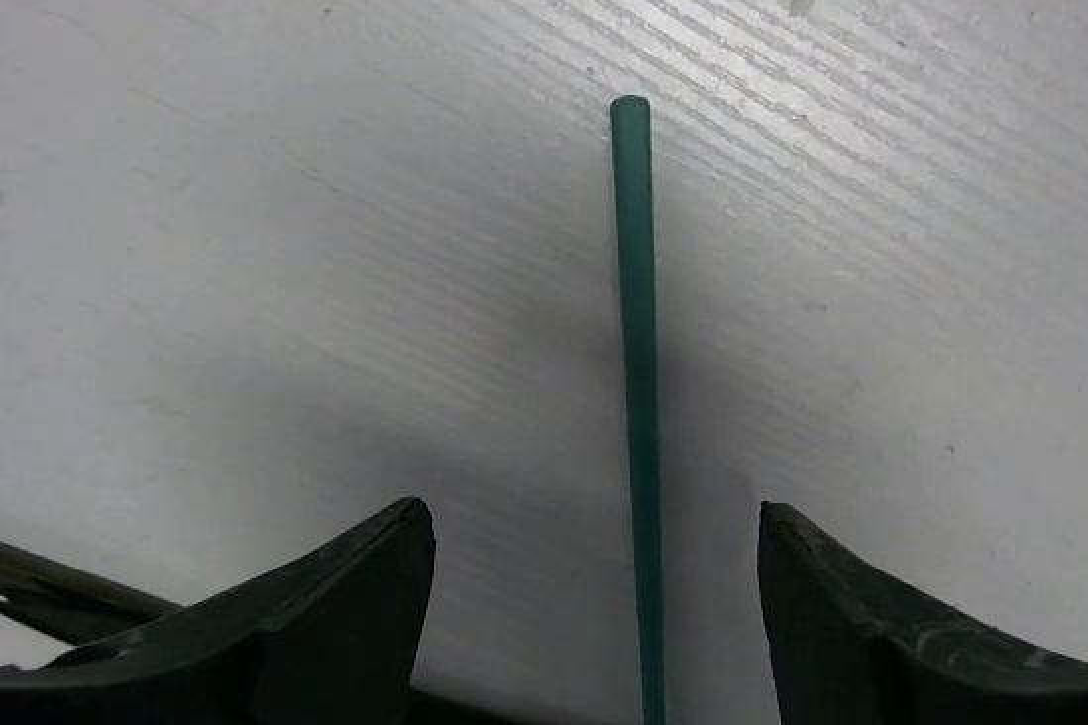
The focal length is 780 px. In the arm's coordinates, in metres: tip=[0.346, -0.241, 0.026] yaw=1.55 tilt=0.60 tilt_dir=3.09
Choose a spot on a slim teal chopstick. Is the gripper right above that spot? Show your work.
Slim teal chopstick: at (631, 115)
Going straight down, the gripper lands at: (593, 489)
Error right in the image ≈ 0.008 m
Error up in the image ≈ 0.073 m
Image right, in the arm's axes = (cos(yaw), sin(yaw)) = (cos(1.55), sin(1.55)) = (0.021, 1.000)
Image up, in the arm's axes = (-sin(yaw), cos(yaw)) = (-1.000, 0.021)
Move = error right × image right + error up × image up = 0.008 × (0.021, 1.000) + 0.073 × (-1.000, 0.021) = (-0.073, 0.010) m
New position = tip + move = (0.346, -0.241) + (-0.073, 0.010) = (0.273, -0.231) m
Distance to move = √((-0.073)² + 0.010²) = 0.074 m
Lined up (within 0.02 m)? 0.074 ≥ 0.02, so no
